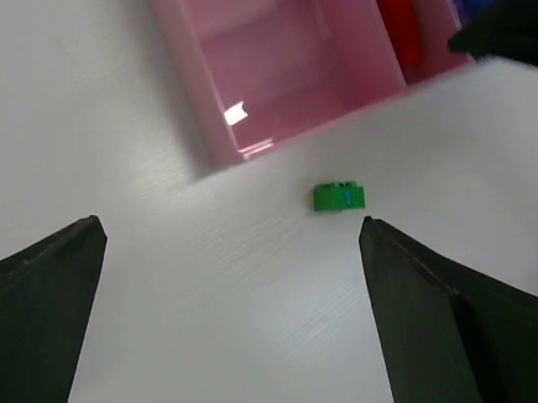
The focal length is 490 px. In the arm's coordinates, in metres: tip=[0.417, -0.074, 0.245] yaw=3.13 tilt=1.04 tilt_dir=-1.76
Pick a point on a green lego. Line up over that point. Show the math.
Green lego: pixel (340, 197)
Going straight down, the gripper lands at: (151, 236)
Error right in the picture ~ 0.149 m
Error up in the picture ~ 0.031 m
Picture right, in the arm's axes = (cos(yaw), sin(yaw)) = (cos(3.13), sin(3.13)) = (-1.000, 0.012)
Picture up, in the arm's axes = (-sin(yaw), cos(yaw)) = (-0.012, -1.000)
Move = error right * picture right + error up * picture up = 0.149 * (-1.000, 0.012) + 0.031 * (-0.012, -1.000) = (-0.149, -0.029) m
Target = tip + move = (0.417, -0.074) + (-0.149, -0.029) = (0.268, -0.103) m
Distance to move = sqrt((-0.149)**2 + (-0.029)**2) = 0.152 m
Lined up to begin with (within 0.02 m)? 0.152 >= 0.02, so no
